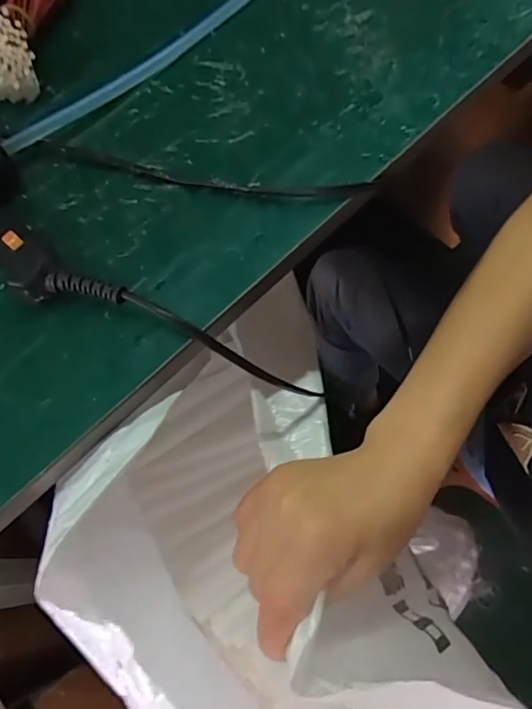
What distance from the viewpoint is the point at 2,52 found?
0.290 m

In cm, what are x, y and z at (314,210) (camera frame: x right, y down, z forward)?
(2.5, -7.6, 27.5)

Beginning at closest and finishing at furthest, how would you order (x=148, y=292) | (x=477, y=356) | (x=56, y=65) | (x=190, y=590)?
(x=148, y=292)
(x=477, y=356)
(x=56, y=65)
(x=190, y=590)

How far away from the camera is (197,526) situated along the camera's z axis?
0.424 m

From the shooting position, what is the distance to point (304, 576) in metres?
0.232

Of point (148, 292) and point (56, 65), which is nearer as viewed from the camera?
point (148, 292)

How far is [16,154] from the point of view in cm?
29.5

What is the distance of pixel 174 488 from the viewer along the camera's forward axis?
0.437 metres

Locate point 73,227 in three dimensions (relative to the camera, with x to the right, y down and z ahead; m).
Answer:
(-0.104, -0.068, 0.283)

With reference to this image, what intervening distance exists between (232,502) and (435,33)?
1.207 feet

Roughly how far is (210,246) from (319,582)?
17.4 centimetres

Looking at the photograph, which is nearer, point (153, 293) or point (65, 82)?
point (153, 293)

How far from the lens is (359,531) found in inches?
9.57

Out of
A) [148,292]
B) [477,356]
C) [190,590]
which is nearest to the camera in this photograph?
[148,292]

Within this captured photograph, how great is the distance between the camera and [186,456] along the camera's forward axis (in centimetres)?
44.9

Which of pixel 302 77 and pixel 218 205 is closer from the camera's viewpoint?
pixel 218 205

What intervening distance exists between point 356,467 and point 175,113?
0.228 metres

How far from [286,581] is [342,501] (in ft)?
0.149

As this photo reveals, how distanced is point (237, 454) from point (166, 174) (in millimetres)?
255

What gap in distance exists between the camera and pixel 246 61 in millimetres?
318

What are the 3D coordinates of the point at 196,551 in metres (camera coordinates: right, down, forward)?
(-0.056, 0.160, 0.415)

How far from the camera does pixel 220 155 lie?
294mm
